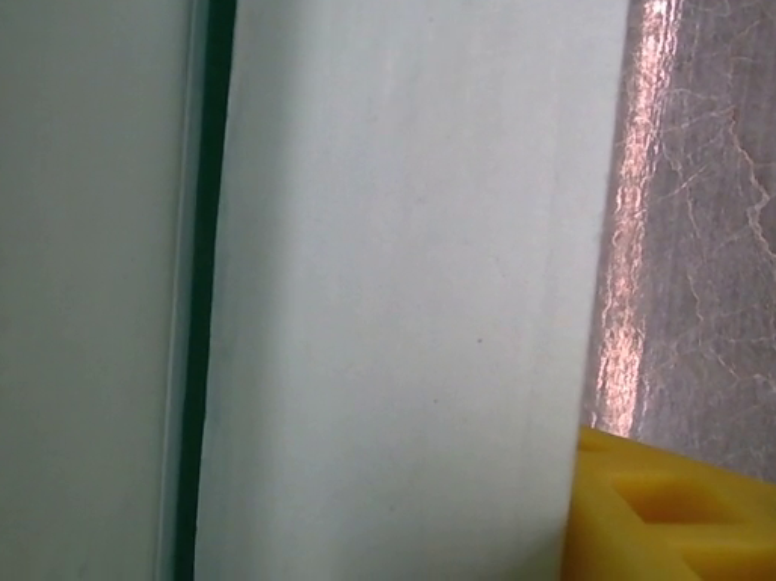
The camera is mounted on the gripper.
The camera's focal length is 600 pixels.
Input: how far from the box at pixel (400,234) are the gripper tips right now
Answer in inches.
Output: 1.7
